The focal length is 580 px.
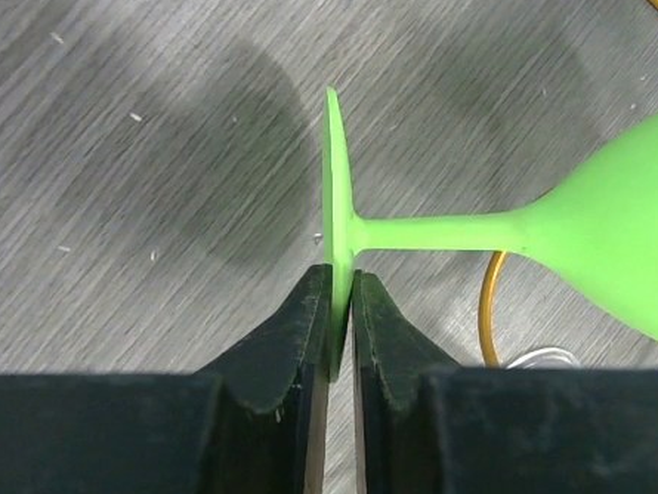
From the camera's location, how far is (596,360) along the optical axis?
11.67 inches

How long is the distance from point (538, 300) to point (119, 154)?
7.44 inches

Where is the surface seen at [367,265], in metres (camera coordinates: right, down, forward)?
(0.014, 0.007, 0.214)

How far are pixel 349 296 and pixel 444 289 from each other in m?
0.11

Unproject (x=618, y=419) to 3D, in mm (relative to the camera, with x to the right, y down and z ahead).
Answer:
(17, 10, 33)

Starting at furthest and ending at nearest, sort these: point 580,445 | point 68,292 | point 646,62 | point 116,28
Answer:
point 646,62
point 68,292
point 116,28
point 580,445

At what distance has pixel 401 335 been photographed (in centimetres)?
9.8

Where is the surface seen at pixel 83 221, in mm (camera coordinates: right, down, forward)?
(-70, -8, 167)

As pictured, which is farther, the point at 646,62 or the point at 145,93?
the point at 646,62

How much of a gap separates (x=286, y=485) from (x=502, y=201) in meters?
0.19

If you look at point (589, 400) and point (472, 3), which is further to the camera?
point (472, 3)

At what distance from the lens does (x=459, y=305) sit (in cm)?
24.0

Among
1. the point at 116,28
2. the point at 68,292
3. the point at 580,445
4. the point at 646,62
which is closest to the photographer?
the point at 580,445

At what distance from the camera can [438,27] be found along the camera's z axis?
188 mm

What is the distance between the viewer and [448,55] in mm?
193

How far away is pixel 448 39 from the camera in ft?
0.63

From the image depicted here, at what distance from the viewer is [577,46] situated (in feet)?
0.70

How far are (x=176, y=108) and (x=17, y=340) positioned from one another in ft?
0.27

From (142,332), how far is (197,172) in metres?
0.06

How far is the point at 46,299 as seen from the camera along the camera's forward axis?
6.77 inches

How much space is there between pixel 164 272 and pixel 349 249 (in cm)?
6.8

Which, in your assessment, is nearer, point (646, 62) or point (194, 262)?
point (194, 262)

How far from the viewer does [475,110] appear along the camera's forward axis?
0.21m
